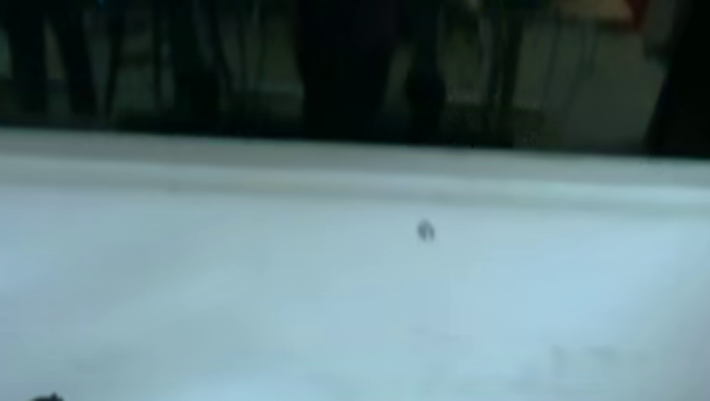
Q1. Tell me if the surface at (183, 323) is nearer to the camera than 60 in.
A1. yes

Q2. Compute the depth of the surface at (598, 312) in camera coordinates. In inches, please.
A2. about 26.6 in

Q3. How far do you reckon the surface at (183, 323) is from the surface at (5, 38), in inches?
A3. about 12.9 in

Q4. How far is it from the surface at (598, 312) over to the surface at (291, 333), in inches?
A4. about 12.7 in

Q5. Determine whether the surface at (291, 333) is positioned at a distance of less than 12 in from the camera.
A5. no

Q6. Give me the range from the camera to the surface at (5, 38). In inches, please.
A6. about 24.9 in

